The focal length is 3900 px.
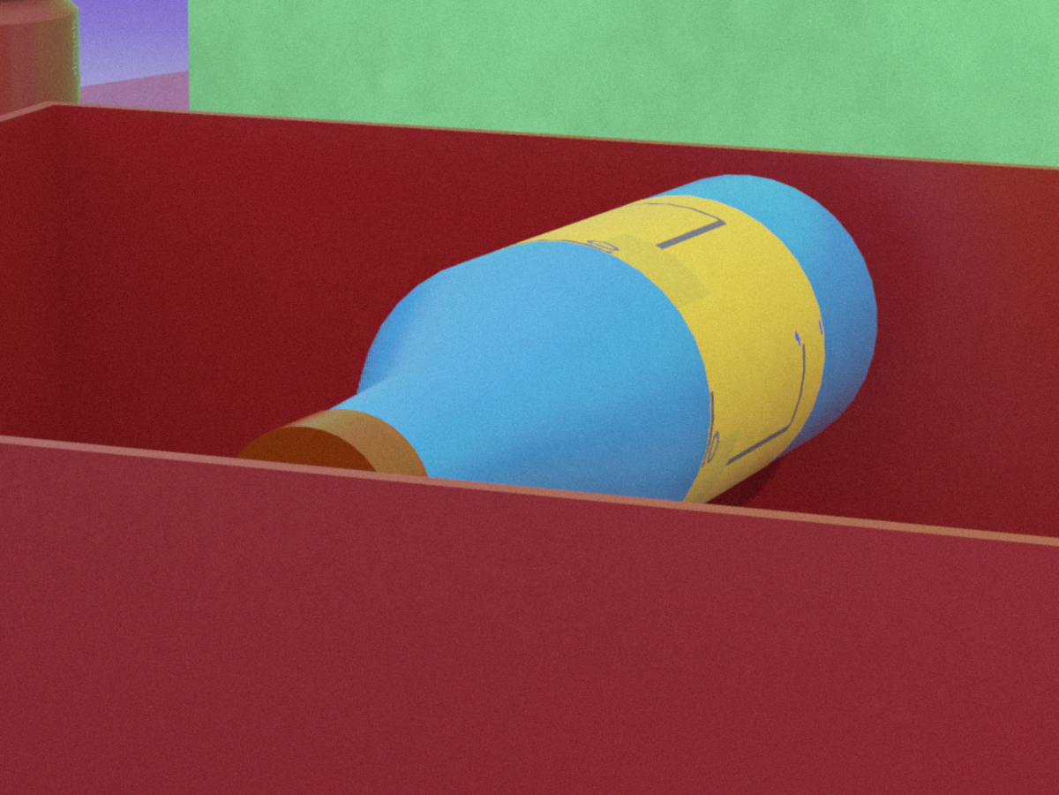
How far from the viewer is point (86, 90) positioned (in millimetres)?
6695

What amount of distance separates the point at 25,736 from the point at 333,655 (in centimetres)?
5.4

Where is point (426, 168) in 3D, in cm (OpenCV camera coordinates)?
(-2.3, -5.1, 86.8)

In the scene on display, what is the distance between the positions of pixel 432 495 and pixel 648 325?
143mm

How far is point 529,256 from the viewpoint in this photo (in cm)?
69.5

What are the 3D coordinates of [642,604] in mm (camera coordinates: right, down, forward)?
(16, 29, 548)

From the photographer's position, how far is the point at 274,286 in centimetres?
88.7

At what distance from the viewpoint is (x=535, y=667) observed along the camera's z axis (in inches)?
21.90

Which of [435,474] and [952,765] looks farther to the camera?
[435,474]

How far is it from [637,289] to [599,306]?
0.058 ft

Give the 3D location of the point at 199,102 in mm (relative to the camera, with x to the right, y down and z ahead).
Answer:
(-129, -116, 1526)

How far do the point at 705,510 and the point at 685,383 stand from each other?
0.155m

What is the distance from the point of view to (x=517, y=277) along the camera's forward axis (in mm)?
686

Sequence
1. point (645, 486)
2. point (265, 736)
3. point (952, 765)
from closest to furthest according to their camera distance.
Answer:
point (952, 765) → point (265, 736) → point (645, 486)

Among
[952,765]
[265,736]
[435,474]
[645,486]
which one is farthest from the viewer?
[645,486]

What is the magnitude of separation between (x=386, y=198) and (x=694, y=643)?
33.9 cm

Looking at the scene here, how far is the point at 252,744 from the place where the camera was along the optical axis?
575mm

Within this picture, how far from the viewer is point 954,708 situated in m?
0.536

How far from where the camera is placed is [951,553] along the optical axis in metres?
0.531

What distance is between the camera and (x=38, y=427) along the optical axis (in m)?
0.902

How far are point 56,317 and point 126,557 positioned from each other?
1.105 ft

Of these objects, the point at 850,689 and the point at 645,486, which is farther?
the point at 645,486
